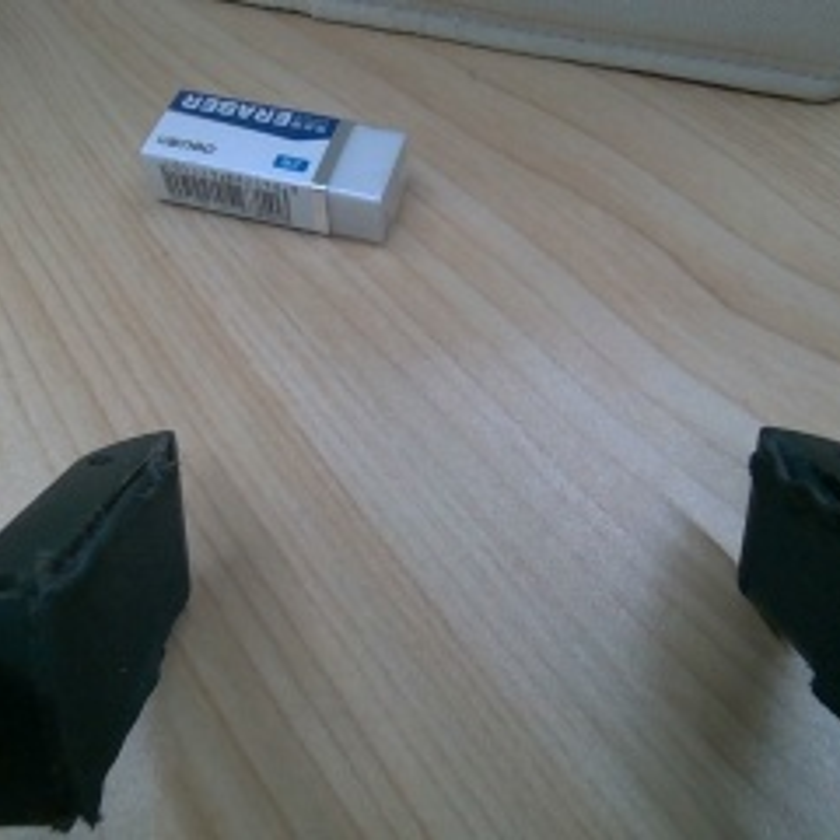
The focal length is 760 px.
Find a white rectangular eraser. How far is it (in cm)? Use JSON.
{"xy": [246, 159], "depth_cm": 12.6}
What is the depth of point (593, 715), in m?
0.095
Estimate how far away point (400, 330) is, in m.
0.123
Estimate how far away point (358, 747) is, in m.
0.094
